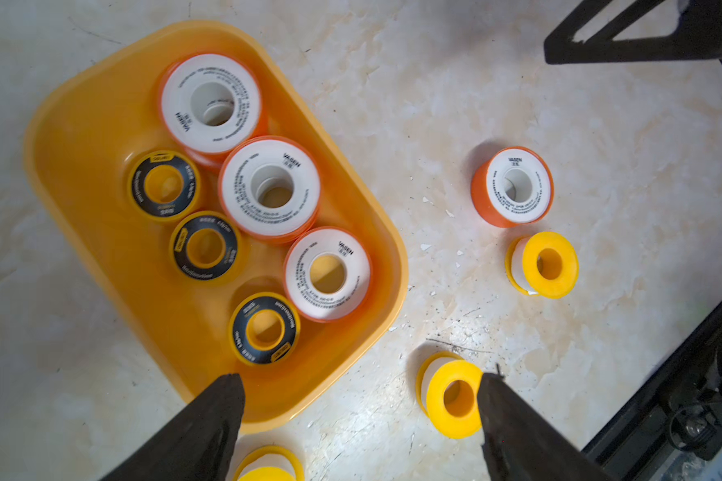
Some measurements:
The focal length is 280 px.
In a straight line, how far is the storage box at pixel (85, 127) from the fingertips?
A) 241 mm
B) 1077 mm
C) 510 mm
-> A
